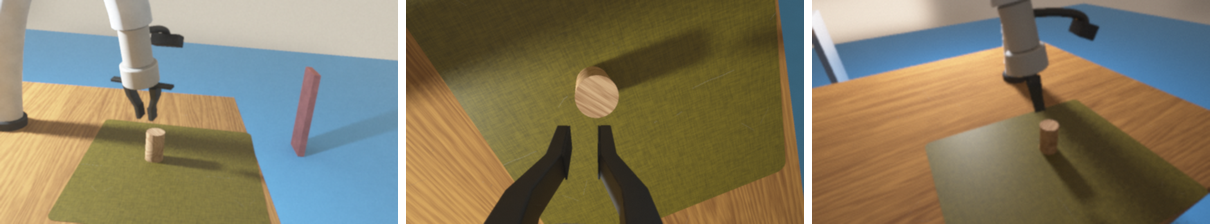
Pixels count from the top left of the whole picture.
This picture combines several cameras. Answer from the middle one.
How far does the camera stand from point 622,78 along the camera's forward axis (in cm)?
23.0

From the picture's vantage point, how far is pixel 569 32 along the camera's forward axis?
20.8 centimetres

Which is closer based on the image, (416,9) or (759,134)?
(416,9)

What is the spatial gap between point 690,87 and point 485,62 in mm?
230

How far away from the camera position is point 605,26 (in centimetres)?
21.0

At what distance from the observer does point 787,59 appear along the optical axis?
1.046 metres

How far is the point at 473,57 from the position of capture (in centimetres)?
20.6

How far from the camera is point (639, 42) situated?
8.64 inches

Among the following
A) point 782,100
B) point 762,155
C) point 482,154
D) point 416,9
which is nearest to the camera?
point 416,9

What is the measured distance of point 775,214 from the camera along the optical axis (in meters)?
0.338

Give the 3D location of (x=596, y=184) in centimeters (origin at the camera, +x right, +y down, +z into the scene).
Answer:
(-1.2, 9.9, 27.5)

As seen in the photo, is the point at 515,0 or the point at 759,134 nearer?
the point at 515,0

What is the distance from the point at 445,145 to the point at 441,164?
0.027 metres

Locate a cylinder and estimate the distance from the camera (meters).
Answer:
(596, 93), 0.170 meters

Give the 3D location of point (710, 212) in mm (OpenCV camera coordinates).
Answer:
(167, 158, 319)

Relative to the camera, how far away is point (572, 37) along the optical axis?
0.689 feet

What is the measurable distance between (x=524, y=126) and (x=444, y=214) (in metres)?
0.168
